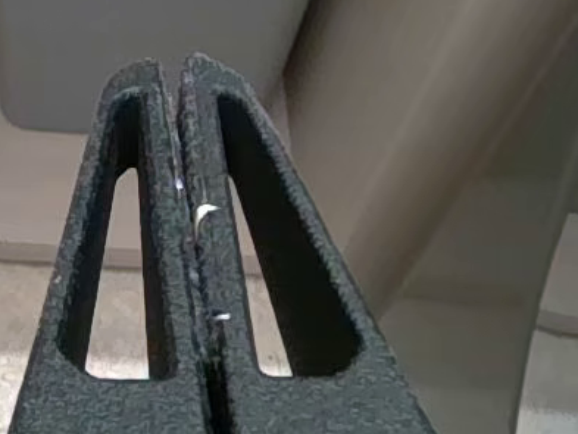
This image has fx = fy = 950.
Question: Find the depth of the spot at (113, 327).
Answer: around 829 millimetres

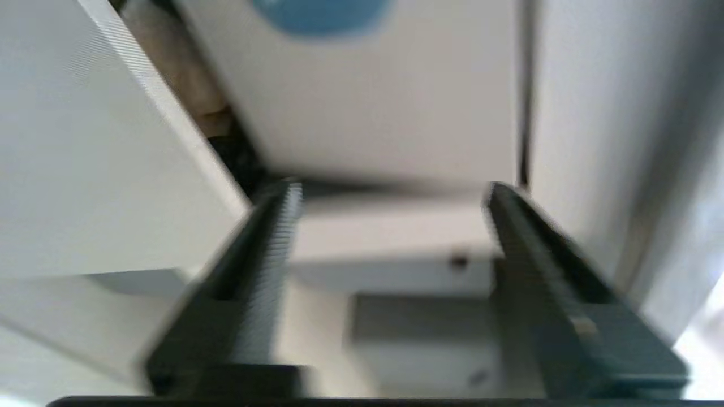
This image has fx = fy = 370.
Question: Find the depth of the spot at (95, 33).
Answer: around 155 millimetres

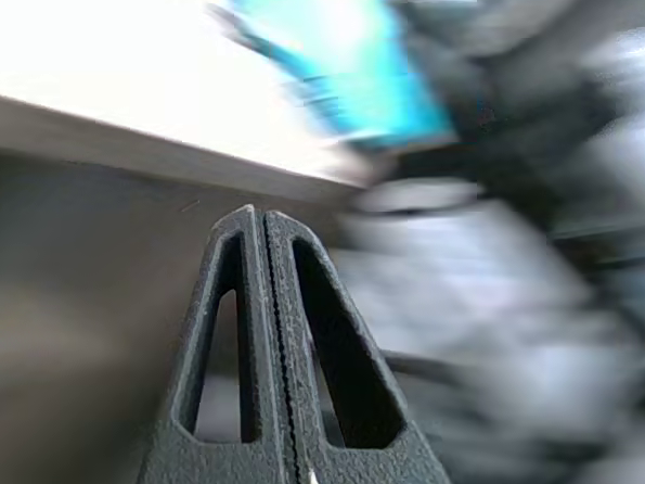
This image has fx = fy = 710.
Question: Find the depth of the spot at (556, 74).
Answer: around 793 millimetres

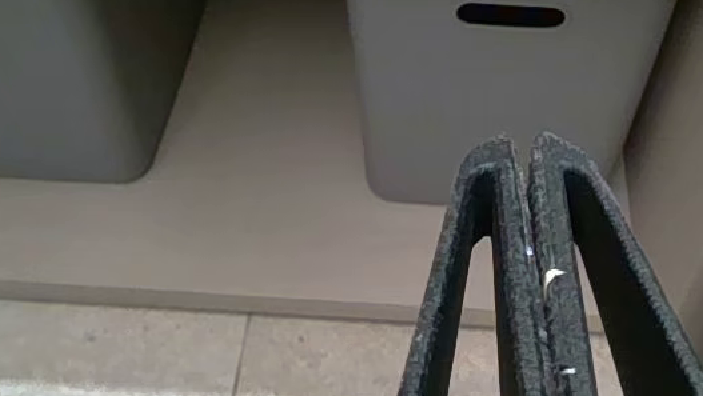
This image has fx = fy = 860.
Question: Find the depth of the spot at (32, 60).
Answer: around 758 millimetres

